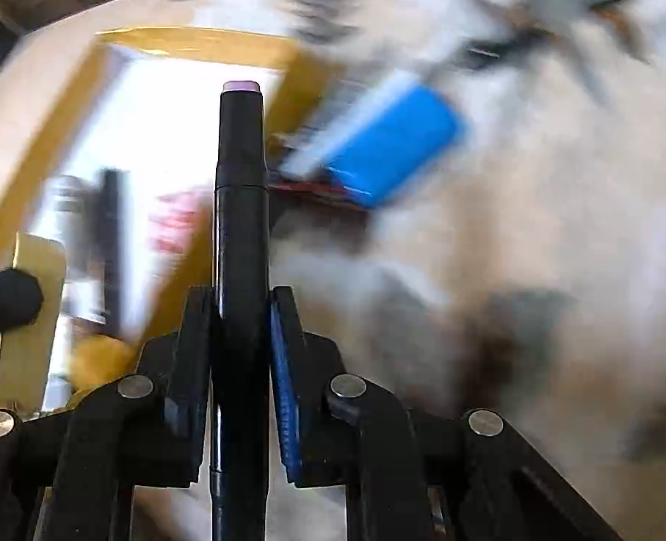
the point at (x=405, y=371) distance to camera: 7.7in.
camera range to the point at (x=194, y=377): 3.2in.
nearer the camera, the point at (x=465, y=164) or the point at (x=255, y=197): The point at (x=255, y=197).
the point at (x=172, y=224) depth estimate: 10.6in.
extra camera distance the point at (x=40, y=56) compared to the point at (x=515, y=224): 58.3in.
